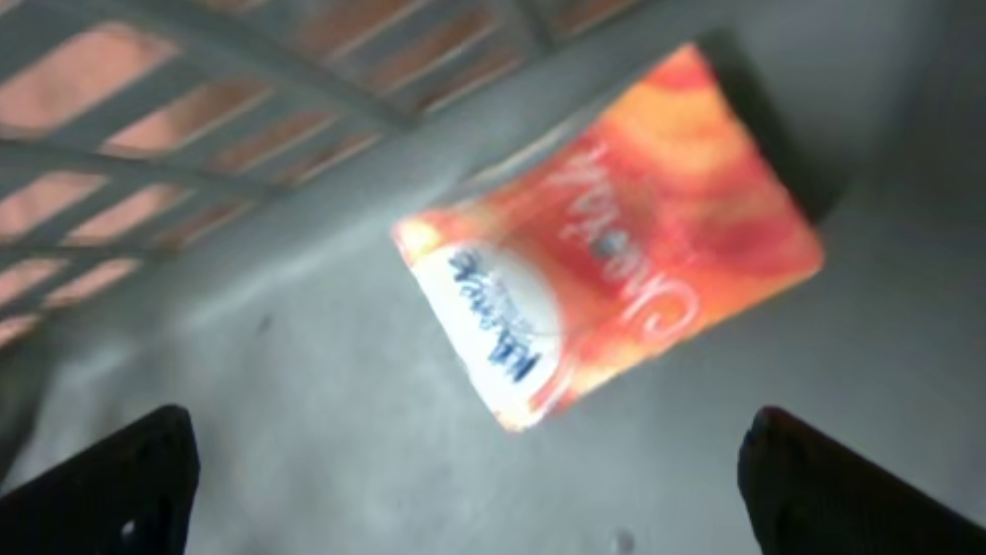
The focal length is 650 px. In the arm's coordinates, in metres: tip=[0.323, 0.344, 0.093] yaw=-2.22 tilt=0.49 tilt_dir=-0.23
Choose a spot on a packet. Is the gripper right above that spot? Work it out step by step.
Packet: at (583, 265)
Going straight down, the gripper lands at: (501, 374)
Gap right in the image ≈ 0.017 m
Gap up in the image ≈ 0.024 m
Image right, in the arm's axes = (cos(yaw), sin(yaw)) = (cos(-2.22), sin(-2.22)) = (-0.605, -0.797)
Image up, in the arm's axes = (-sin(yaw), cos(yaw)) = (0.797, -0.605)
Move = gap right × image right + gap up × image up = 0.017 × (-0.605, -0.797) + 0.024 × (0.797, -0.605) = (0.009, -0.028) m
Target = tip + move = (0.323, 0.344) + (0.009, -0.028) = (0.332, 0.316) m
Length of the move = √(0.009² + (-0.028)²) = 0.029 m
Lined up (within 0.02 m)? 0.029 ≥ 0.02, so no
